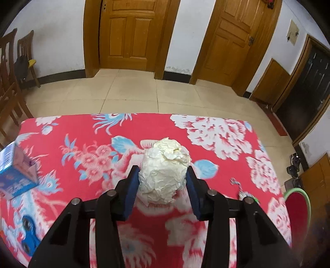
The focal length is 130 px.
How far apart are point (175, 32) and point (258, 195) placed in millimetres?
1461

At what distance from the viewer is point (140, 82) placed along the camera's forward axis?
1.35m

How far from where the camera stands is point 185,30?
983 millimetres

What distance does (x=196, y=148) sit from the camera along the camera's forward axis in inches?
7.86

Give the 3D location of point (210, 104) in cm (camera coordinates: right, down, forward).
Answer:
(53.1, -35.8, 132.8)

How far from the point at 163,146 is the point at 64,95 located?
1.51 meters

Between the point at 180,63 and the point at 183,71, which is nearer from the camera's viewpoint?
the point at 180,63

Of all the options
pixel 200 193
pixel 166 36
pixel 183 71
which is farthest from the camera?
pixel 183 71

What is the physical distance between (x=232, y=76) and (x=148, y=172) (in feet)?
7.21

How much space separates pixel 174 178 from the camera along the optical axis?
0.11 meters

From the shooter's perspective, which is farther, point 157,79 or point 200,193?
point 157,79

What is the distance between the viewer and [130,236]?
106 mm

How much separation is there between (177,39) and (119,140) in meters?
1.39

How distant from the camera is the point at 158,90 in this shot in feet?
4.25

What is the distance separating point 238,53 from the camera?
4.417ft

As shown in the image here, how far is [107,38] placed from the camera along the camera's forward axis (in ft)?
3.69

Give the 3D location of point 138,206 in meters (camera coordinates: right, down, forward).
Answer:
(-0.029, 0.082, 0.131)
